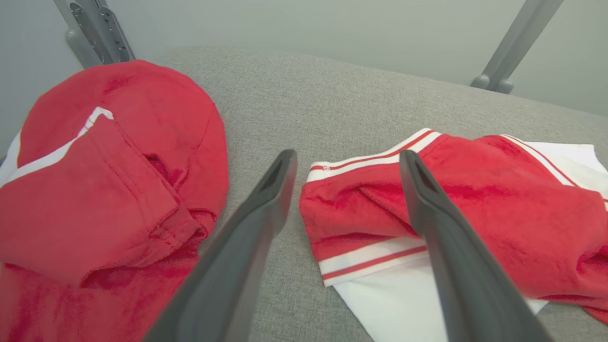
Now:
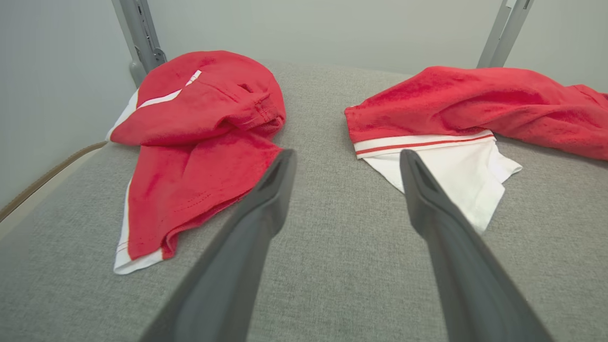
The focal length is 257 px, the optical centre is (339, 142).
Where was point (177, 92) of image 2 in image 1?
[66, 148]
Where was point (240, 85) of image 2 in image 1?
[146, 155]
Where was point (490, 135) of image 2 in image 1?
hidden
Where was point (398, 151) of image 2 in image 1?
[389, 268]
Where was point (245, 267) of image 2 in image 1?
on the gripper
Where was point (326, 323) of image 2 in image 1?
out of view
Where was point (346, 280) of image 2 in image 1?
out of view
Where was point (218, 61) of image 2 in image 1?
[135, 81]
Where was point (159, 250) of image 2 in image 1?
out of view
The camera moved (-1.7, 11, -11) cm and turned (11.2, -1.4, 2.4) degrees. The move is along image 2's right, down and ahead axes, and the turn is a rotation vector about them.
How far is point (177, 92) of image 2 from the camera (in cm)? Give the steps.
Match in image 1: (66, 148)
Lens distortion: too large to triangulate
Depth by eye ≈ 30.3 cm
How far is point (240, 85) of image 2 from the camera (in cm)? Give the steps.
Match in image 1: (146, 155)
Lens distortion: small
Corrected for the turn = (146, 155) rotated by (-11.2, 1.4, -2.4) degrees = (151, 214)
Disparity in y = 214 − 85 = 129 px
Pixels from centre = 214 − 142 = 72 px
Depth = (focal length × move down − pixels from centre × move ahead) / disparity = (257 × 11 − 72 × (-11)) / 129 = (2827 − (-792)) / 129 = 3619 / 129 = 28.1 cm
